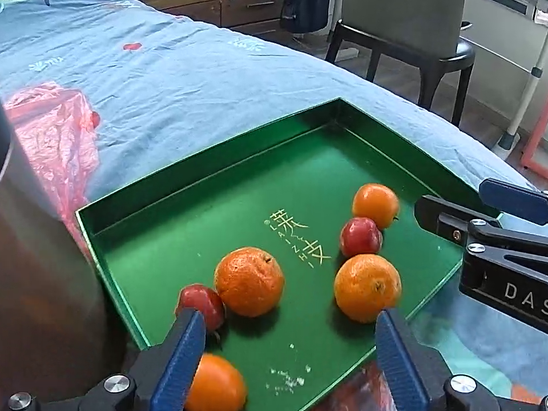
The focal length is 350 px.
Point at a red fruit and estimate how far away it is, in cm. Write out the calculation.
Location: (198, 296)
Edge pixels: (179, 294), (224, 317)
Apparent span = √((224 − 179)² + (317 − 294)²) = 51 px
True span ≈ 3.2 cm
Distance from the camera = focal length × true span / apparent span = 350 × 3.2 / 51 = 22.0 cm
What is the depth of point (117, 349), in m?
0.201
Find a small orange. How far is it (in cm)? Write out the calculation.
Location: (366, 286)
Edge pixels: (338, 307), (392, 266)
Apparent span = √((392 − 338)² + (307 − 266)²) = 68 px
True span ≈ 4.4 cm
Distance from the camera = focal length × true span / apparent span = 350 × 4.4 / 68 = 22.6 cm
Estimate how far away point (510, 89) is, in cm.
123.8
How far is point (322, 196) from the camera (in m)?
0.311
